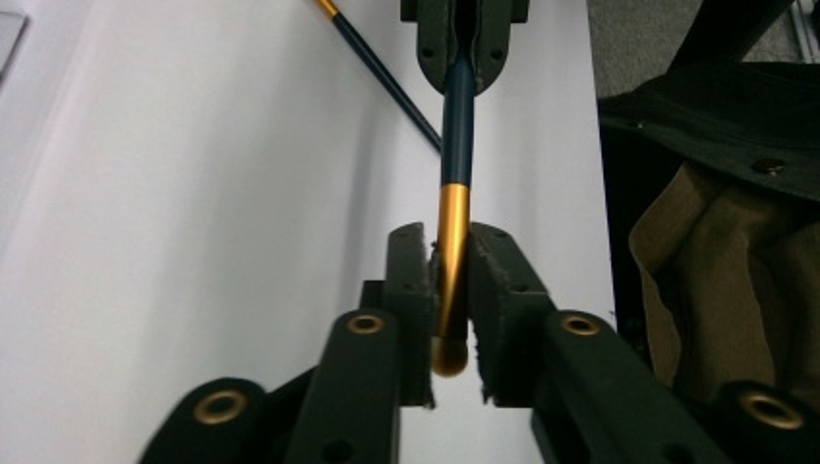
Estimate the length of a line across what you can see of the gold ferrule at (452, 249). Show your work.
Real size ≈ 3.5 cm
Opposite edges: (449, 336), (455, 184)
Apparent size = √((455 - 449)² + (336 - 184)²) = 152 px
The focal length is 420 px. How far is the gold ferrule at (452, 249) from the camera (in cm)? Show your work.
Distance from the camera = focal length · real size / apparent size = 420 · 3.5 / 152 = 9.7 cm
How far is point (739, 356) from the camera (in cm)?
25.0
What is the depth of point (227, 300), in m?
0.195
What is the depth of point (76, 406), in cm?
18.2
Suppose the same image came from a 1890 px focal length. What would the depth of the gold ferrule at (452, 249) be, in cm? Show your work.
Distance from the camera = focal length · real size / apparent size = 1890 · 3.5 / 152 = 43.5 cm
